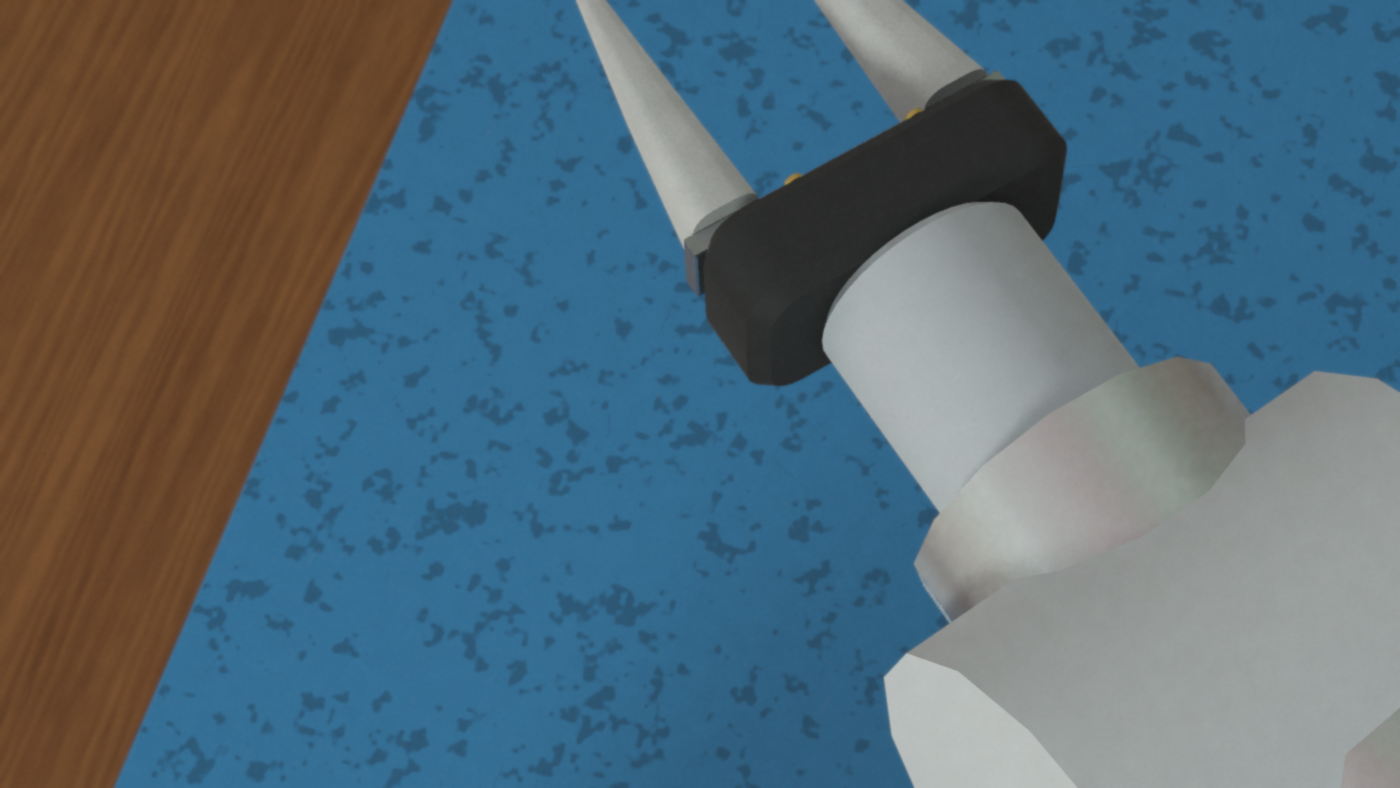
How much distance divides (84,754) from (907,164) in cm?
115.6

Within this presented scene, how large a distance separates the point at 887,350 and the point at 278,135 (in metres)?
1.318

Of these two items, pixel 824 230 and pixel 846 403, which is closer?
pixel 824 230

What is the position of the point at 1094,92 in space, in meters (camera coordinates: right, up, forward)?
(0.146, 0.112, 1.141)

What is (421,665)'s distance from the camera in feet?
3.377

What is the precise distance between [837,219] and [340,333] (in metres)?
0.405

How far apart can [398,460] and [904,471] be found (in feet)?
0.575

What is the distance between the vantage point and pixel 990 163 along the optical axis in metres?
0.724

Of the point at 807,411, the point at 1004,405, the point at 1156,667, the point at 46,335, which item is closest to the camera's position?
the point at 1156,667

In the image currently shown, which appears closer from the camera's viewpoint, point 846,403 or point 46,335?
point 846,403

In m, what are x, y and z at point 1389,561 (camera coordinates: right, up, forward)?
(0.144, -0.035, 0.645)

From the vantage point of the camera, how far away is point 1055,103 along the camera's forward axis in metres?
1.139

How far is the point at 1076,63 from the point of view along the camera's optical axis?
114.7 cm

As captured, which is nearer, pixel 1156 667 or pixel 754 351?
pixel 1156 667

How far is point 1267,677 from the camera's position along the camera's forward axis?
0.633 meters

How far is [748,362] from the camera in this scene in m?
0.736

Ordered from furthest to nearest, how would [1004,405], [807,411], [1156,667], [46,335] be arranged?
1. [46,335]
2. [807,411]
3. [1004,405]
4. [1156,667]

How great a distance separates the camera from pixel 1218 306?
1.098m

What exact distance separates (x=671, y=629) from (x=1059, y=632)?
40.1 cm

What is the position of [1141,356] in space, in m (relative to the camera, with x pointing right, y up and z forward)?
(0.156, 0.013, 1.088)

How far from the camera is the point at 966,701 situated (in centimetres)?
65.0

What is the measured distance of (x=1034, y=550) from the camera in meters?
0.671

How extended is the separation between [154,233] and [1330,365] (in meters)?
1.033
